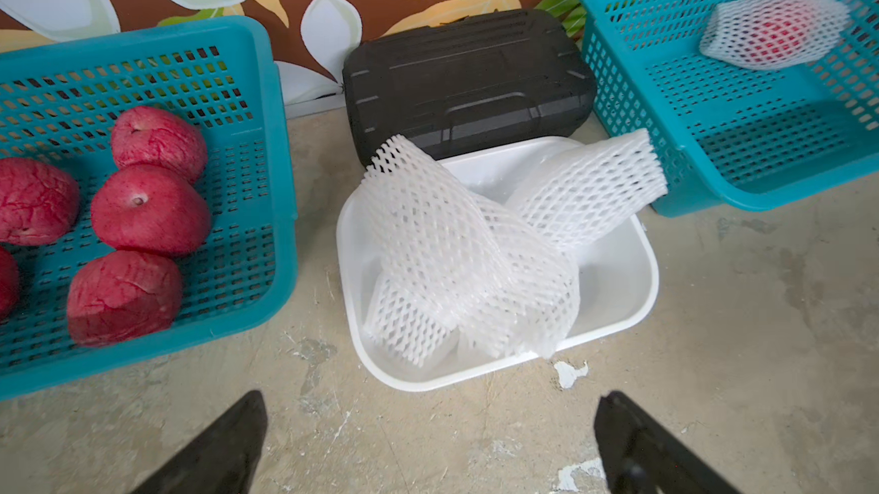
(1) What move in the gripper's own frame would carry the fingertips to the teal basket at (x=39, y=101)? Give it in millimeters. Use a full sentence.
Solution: The move that takes the tool tip to the teal basket at (x=39, y=101), in its own frame, is 353 mm left, 41 mm up and 252 mm forward.
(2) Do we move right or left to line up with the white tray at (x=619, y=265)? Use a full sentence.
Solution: Relative to my fingers, the white tray is on my right.
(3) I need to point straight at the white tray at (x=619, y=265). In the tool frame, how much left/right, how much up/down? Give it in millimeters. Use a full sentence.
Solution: To line the gripper up with the white tray at (x=619, y=265) in its own frame, it should move 161 mm right and 77 mm down.
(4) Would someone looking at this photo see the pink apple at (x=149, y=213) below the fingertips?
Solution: No.
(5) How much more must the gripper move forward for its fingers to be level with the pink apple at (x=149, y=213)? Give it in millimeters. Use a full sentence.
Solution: The along-axis distance from the fingertips to the pink apple at (x=149, y=213) works out to 177 mm.
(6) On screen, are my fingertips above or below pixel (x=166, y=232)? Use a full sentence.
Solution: The fingertips appear below pixel (x=166, y=232) in the frame.
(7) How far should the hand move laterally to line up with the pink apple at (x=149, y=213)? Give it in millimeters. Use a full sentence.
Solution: Lining my fingers up with the pink apple at (x=149, y=213) takes a sideways move of 222 mm left.
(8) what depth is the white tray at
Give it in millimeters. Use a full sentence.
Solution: From where the picture was taken, the white tray is about 294 mm away.
